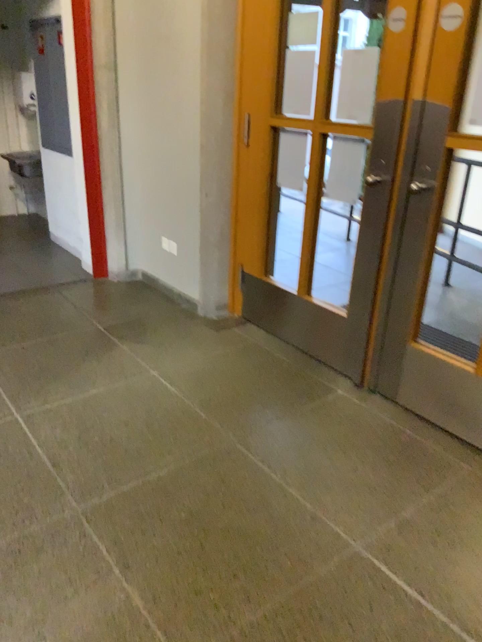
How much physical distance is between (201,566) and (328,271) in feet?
9.60

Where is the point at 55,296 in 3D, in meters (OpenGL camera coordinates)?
(-1.27, 0.12, -3.68)

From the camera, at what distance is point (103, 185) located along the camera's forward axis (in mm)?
3758

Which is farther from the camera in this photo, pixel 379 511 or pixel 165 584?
pixel 379 511

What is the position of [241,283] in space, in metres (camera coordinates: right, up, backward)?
(0.01, 0.19, -3.35)

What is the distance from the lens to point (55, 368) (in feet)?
9.03

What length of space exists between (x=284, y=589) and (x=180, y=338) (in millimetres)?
1772

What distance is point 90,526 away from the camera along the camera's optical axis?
179 cm

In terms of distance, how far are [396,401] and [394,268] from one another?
0.64 metres

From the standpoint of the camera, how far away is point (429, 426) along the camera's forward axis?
2.40 m

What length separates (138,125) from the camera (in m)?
3.67

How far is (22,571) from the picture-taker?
5.32 ft

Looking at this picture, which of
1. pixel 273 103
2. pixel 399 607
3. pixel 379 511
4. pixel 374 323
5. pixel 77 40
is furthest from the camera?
pixel 77 40

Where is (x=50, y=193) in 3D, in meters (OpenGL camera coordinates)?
(-1.71, 1.09, -4.80)

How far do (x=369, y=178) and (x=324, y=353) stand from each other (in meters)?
0.96

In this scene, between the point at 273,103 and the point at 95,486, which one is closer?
the point at 95,486

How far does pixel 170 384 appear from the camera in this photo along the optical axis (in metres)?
2.66

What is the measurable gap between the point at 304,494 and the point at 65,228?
3.50m

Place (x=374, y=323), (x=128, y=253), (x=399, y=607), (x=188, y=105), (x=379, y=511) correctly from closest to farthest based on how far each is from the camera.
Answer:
1. (x=399, y=607)
2. (x=379, y=511)
3. (x=374, y=323)
4. (x=188, y=105)
5. (x=128, y=253)

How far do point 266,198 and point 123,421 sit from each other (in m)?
1.47

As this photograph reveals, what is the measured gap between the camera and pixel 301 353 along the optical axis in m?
3.02

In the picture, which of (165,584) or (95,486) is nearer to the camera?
(165,584)

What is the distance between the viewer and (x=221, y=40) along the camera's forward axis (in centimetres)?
283
